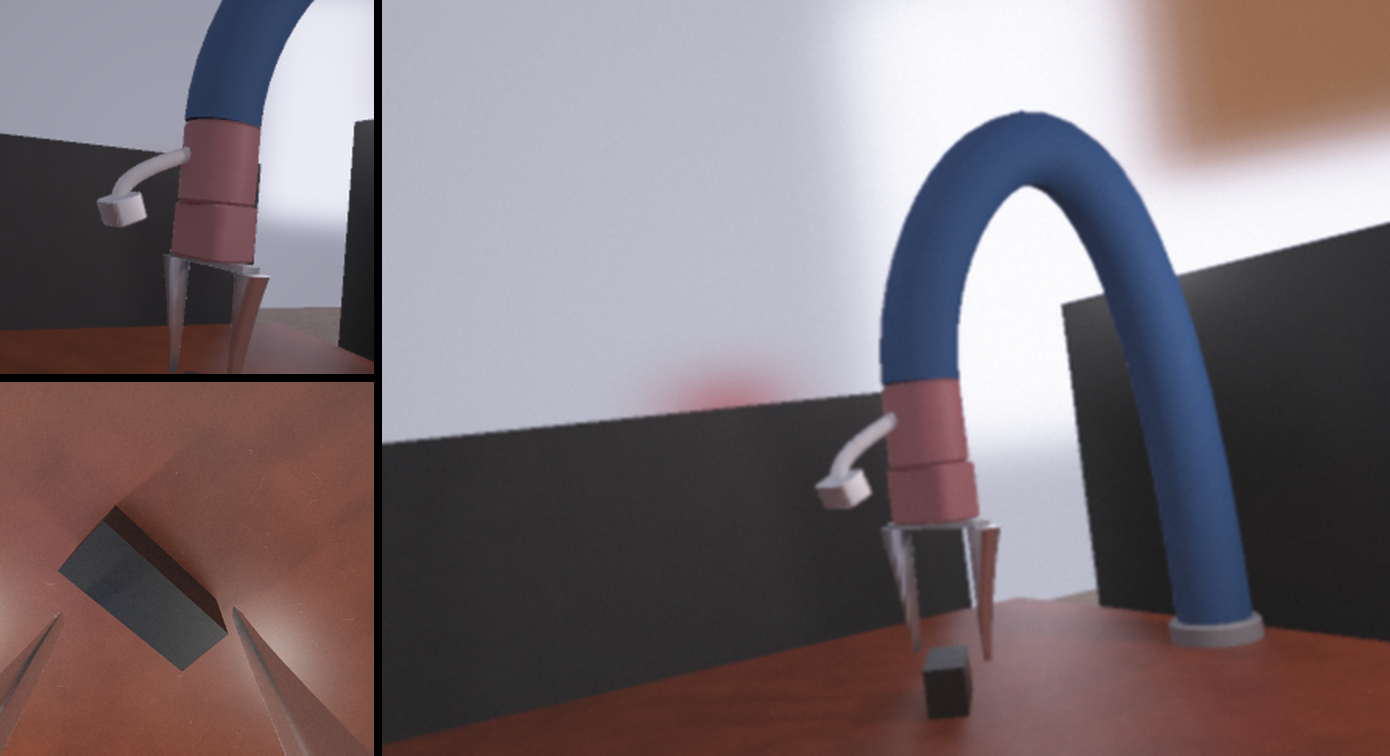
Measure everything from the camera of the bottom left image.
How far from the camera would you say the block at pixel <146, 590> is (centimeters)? 16 cm
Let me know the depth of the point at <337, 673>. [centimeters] 24 cm
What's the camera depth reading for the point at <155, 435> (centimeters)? 17 cm
